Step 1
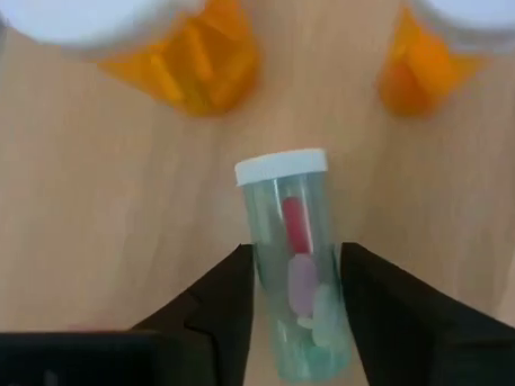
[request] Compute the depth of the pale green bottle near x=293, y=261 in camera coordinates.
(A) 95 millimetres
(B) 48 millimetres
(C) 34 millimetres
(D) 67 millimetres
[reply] (A) 95 millimetres
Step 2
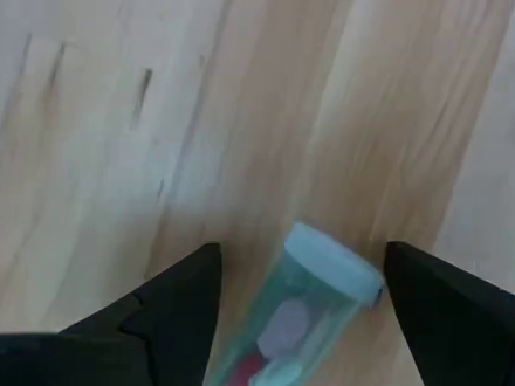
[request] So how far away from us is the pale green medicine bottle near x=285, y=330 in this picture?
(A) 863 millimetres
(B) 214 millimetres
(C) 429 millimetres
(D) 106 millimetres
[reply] (D) 106 millimetres
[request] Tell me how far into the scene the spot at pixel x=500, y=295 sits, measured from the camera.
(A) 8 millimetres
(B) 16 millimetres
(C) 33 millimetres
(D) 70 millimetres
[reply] (D) 70 millimetres
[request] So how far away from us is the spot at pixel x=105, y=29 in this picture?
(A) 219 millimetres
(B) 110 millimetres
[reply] (B) 110 millimetres
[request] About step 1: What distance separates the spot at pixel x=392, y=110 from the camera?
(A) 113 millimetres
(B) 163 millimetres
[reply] (A) 113 millimetres
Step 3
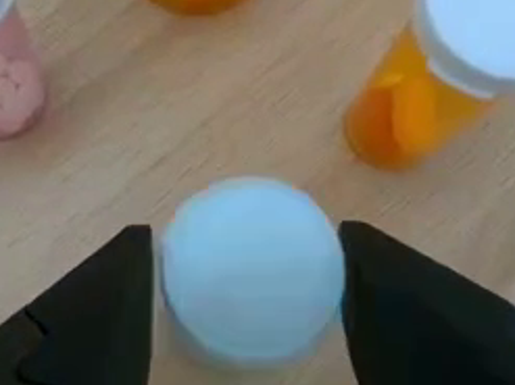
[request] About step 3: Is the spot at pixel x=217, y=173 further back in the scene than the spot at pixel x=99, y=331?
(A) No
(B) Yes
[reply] (B) Yes
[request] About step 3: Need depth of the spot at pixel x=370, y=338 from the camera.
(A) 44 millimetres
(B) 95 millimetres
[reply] (B) 95 millimetres
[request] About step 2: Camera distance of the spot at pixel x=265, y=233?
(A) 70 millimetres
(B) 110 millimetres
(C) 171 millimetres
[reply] (B) 110 millimetres
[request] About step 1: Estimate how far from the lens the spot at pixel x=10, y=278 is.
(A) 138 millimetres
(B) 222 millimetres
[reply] (A) 138 millimetres
